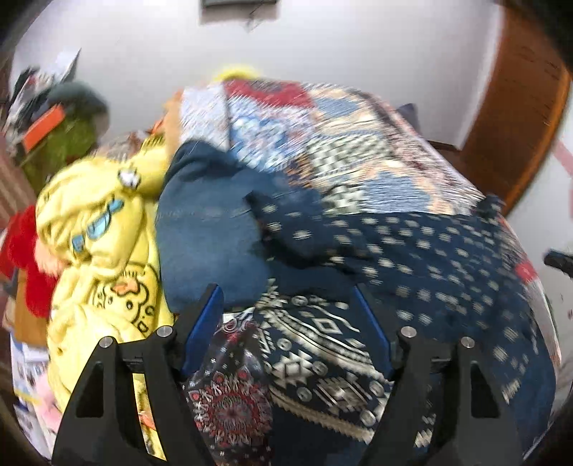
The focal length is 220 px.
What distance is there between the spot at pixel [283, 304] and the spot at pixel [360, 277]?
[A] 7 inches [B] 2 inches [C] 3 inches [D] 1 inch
C
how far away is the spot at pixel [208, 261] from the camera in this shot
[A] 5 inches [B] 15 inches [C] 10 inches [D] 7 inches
C
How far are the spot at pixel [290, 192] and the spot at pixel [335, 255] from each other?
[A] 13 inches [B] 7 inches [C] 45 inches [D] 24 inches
B
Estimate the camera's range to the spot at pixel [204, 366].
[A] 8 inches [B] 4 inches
A
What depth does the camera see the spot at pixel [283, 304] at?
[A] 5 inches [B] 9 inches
B
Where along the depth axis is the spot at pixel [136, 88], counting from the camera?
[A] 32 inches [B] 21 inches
A
